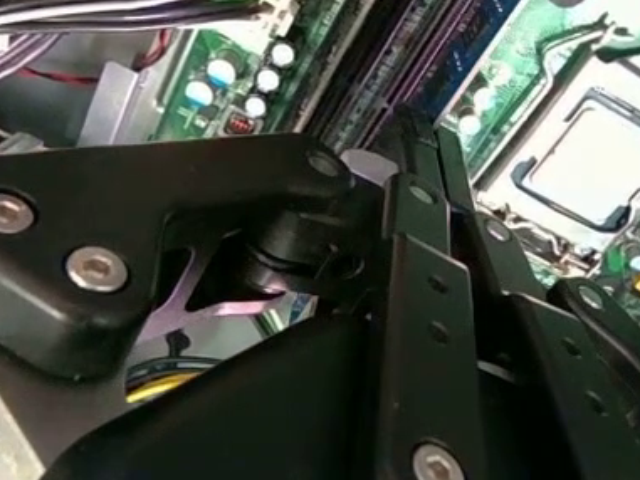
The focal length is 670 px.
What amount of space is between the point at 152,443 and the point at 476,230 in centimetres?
7.9

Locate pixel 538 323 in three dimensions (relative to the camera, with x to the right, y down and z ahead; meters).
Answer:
(0.033, 0.012, 0.099)

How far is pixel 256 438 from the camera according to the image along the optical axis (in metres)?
0.07

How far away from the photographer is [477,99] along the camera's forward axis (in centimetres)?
18.5

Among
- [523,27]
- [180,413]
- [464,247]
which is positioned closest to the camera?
[180,413]

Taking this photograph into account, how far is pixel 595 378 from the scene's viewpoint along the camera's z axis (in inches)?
3.59

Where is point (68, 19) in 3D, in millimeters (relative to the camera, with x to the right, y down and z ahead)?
(-50, -44, 132)

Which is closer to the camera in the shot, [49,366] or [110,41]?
[49,366]

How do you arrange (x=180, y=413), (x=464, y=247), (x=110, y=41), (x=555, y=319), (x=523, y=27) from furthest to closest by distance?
(x=110, y=41) > (x=523, y=27) > (x=464, y=247) > (x=555, y=319) > (x=180, y=413)

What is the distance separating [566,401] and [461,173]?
73 millimetres

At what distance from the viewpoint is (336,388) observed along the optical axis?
81 mm

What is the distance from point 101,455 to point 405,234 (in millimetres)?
58

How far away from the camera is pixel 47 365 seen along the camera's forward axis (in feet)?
0.25

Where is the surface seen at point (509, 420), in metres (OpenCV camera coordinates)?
(0.025, 0.024, 0.087)

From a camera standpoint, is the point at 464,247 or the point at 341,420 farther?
the point at 464,247

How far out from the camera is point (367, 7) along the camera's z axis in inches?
6.23

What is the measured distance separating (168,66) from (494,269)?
128 millimetres

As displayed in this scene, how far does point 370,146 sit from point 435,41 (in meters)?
0.04

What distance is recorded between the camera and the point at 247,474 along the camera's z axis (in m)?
0.07

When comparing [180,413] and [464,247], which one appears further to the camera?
[464,247]

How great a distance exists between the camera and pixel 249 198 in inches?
4.09

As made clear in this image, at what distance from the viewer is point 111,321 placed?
75 millimetres

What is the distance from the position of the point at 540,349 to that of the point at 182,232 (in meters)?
0.05
